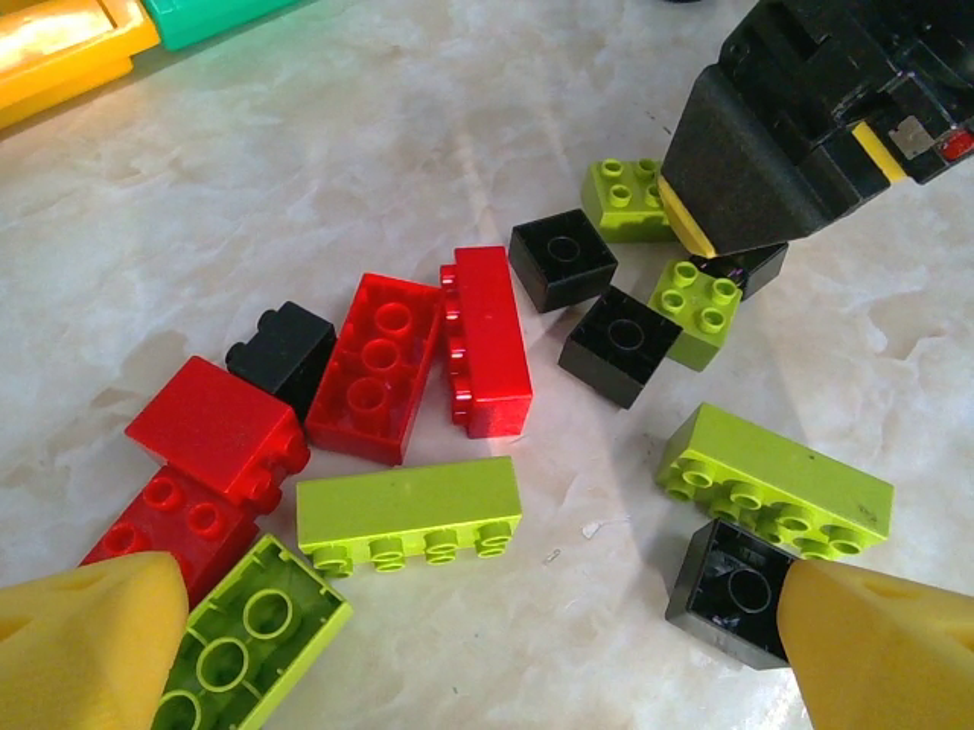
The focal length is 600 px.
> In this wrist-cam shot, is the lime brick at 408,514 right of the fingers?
No.
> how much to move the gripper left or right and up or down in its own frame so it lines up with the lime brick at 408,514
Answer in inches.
Left: 0.8 inches / down: 1.6 inches.
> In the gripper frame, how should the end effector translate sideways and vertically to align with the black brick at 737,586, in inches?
Right: 3.0 inches / down: 2.5 inches.
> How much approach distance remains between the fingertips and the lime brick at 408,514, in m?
0.065 meters.
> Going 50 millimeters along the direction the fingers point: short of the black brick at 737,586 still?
Yes.
